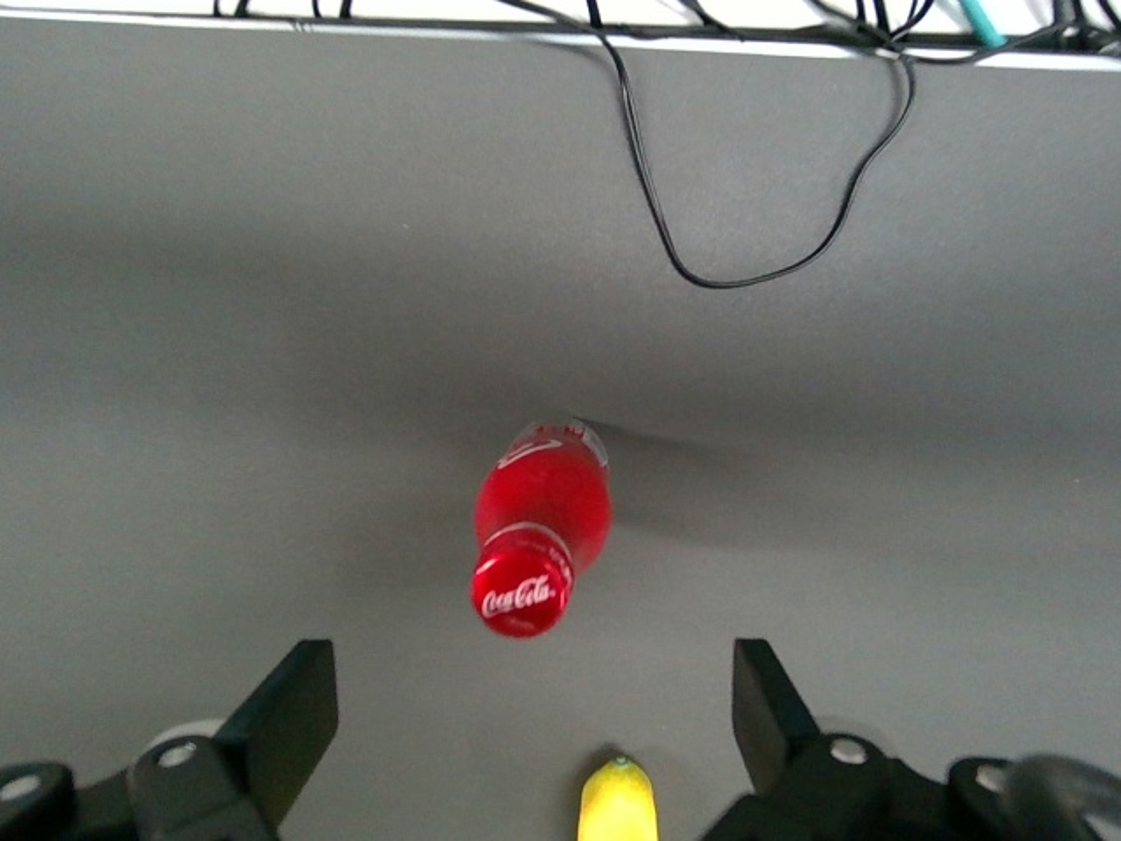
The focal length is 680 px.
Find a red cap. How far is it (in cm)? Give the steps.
Pixel: (522, 570)
Opposite edges: (504, 635), (541, 525)
Span in the image = sqrt((541 - 504)**2 + (635 - 525)**2) = 116 px
Physical span ~ 3.1 cm
Depth = focal length * physical span / span in the image = 680 * 3.1 / 116 = 18.2 cm
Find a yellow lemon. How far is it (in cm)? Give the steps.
Pixel: (617, 801)
Opposite edges: (582, 798), (654, 798)
Span in the image = 654 - 582 = 72 px
Physical span ~ 3.7 cm
Depth = focal length * physical span / span in the image = 680 * 3.7 / 72 = 34.9 cm
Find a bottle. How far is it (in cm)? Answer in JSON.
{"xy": [543, 512], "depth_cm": 21.5}
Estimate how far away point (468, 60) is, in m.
0.34
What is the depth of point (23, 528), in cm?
37.4
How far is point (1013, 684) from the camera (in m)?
0.37
